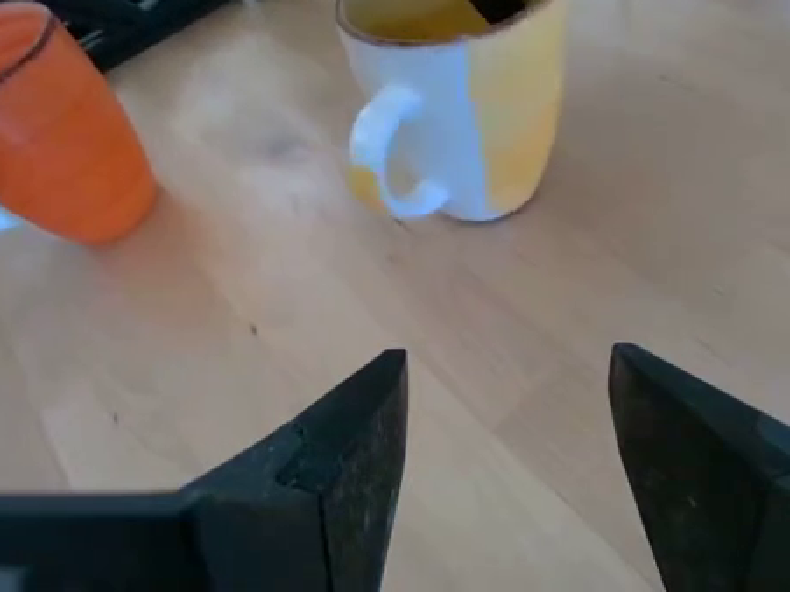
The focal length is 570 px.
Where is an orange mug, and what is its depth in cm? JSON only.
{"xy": [11, 118], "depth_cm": 24.0}
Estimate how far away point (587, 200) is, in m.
0.274
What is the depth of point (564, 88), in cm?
32.5
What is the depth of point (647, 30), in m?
0.342
